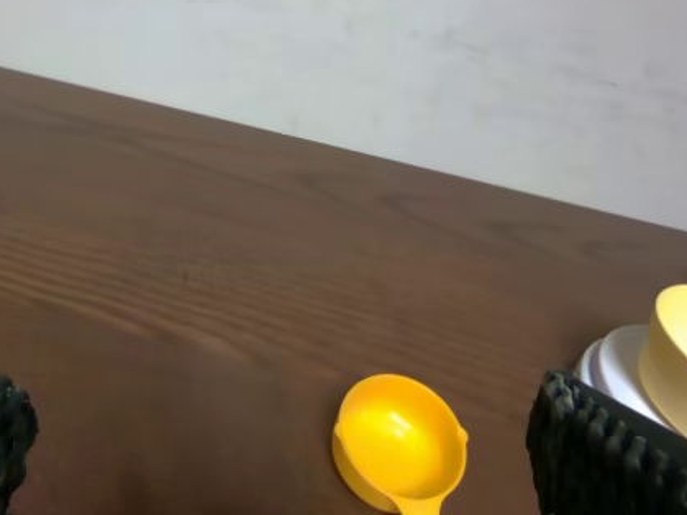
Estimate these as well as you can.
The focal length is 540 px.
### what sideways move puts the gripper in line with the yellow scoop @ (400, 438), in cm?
6.1 cm to the right.

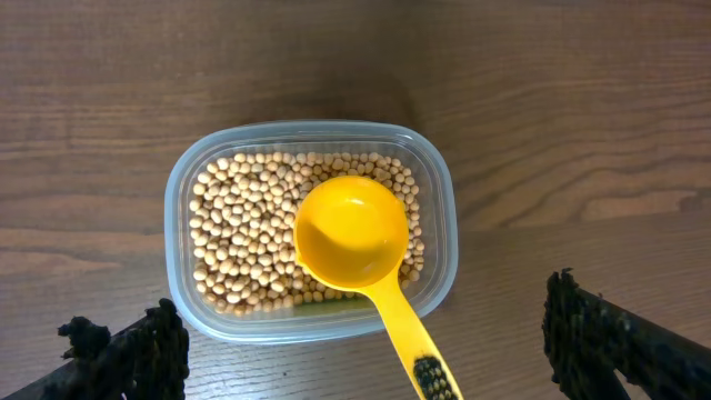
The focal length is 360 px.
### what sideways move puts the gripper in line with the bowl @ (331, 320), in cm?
1.2 cm to the left.

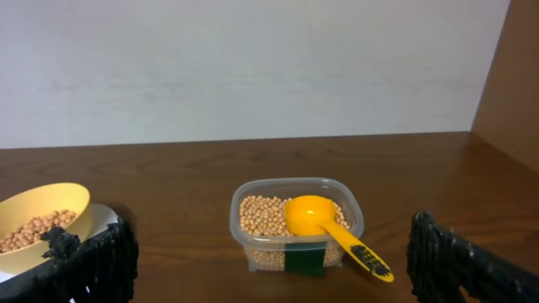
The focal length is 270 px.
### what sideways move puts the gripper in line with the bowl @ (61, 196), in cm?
28.1 cm to the left.

